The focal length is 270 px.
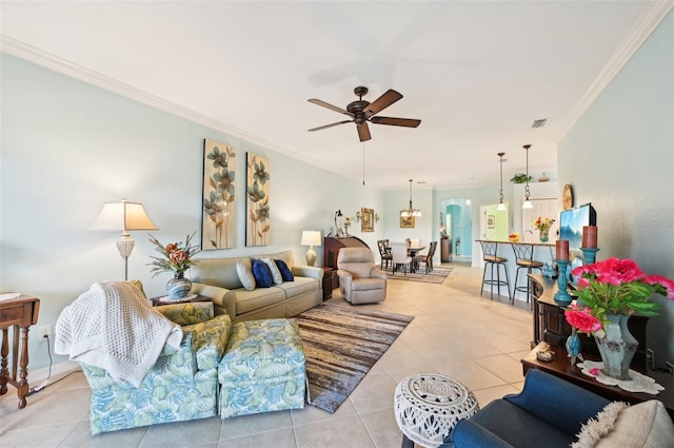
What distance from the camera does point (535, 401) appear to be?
1281 mm

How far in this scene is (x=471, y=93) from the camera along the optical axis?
2.92 m

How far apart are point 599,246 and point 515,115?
1.82 m

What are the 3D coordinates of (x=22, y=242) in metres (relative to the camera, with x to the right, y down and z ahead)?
(-2.61, 0.16, 2.26)

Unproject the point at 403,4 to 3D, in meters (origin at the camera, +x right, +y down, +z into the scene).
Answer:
(0.43, -1.41, 1.76)

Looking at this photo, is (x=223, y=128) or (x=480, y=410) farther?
(x=223, y=128)

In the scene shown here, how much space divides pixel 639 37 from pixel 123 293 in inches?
159

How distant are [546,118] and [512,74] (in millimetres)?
1506

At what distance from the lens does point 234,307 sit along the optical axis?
3.06 m

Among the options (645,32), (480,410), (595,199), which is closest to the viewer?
(480,410)

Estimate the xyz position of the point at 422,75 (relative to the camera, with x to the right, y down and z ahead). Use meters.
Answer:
(0.81, -1.40, 2.57)

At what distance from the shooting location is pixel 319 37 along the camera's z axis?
6.78 feet

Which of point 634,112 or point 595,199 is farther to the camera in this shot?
point 595,199

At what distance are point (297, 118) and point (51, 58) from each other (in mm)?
2306

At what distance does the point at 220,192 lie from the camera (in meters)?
3.82

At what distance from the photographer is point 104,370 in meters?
1.69

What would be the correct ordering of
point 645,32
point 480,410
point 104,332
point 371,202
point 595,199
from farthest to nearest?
point 371,202, point 595,199, point 645,32, point 104,332, point 480,410

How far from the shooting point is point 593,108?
2920 millimetres

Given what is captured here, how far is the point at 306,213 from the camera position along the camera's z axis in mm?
5750

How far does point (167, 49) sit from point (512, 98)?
3.44m

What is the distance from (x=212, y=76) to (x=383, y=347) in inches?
130

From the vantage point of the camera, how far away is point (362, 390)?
2.24 metres

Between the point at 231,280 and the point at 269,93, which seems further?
the point at 231,280
